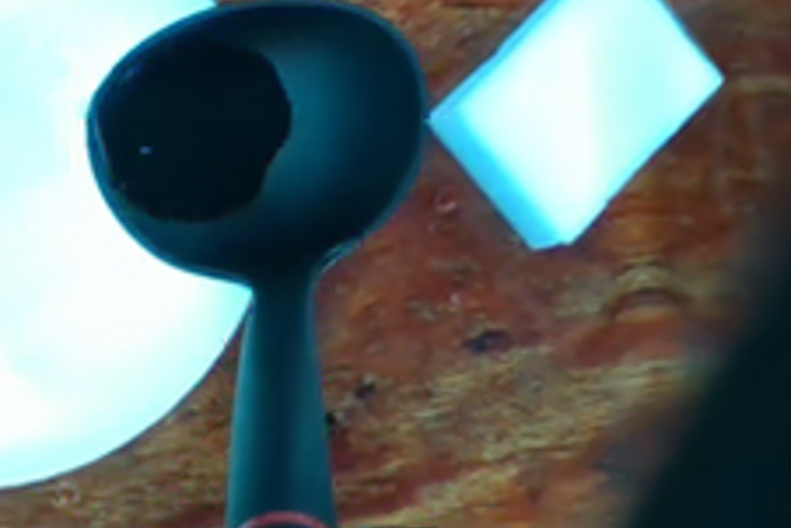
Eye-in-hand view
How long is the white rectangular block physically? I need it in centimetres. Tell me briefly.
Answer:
Best guess, 10.6 cm.
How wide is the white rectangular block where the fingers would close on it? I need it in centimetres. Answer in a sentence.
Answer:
My estimate is 7.3 cm.
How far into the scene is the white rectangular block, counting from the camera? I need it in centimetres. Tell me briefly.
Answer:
About 61.8 cm from the camera.
